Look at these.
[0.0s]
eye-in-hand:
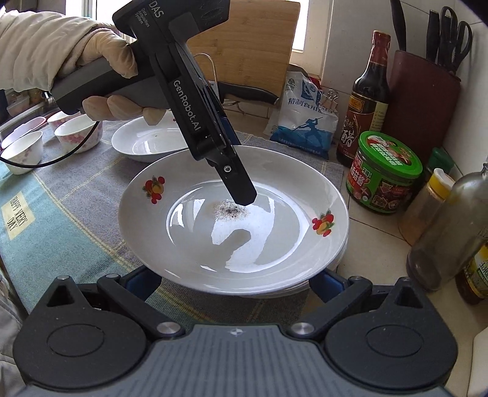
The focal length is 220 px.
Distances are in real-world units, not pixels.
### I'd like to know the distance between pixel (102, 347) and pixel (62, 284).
46 millimetres

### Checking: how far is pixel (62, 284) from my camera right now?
69 millimetres

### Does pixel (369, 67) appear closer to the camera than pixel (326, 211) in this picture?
no

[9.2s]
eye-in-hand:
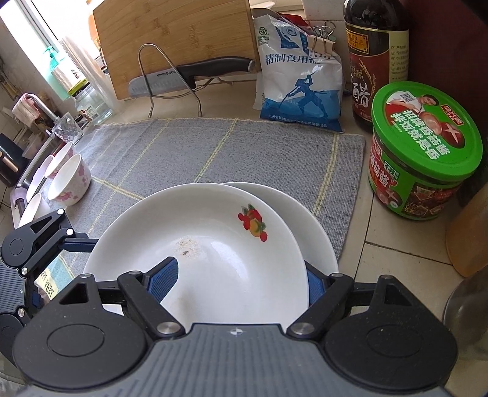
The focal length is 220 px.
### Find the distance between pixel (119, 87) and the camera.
408 millimetres

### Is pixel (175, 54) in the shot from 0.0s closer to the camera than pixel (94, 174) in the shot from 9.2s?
yes

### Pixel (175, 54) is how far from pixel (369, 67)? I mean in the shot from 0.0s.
314 millimetres

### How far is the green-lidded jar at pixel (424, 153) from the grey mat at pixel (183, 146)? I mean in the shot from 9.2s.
299 millimetres

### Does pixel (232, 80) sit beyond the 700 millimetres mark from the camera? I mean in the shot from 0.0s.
no

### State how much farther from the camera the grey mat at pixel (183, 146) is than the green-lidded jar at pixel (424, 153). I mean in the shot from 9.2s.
212 millimetres

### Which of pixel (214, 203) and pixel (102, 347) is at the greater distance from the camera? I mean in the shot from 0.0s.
pixel (214, 203)

